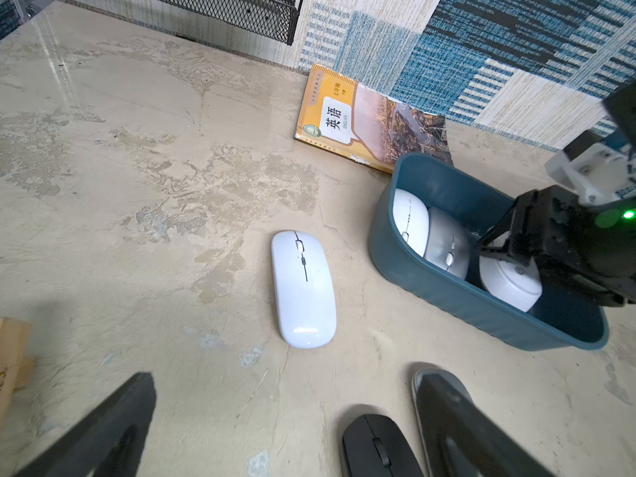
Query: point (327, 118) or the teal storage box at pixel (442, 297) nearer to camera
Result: The teal storage box at pixel (442, 297).
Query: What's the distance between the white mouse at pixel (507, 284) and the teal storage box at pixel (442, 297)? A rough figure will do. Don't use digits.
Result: Seven centimetres.
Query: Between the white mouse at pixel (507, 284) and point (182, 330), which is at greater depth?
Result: The white mouse at pixel (507, 284).
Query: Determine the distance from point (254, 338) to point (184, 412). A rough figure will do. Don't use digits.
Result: Seven centimetres.
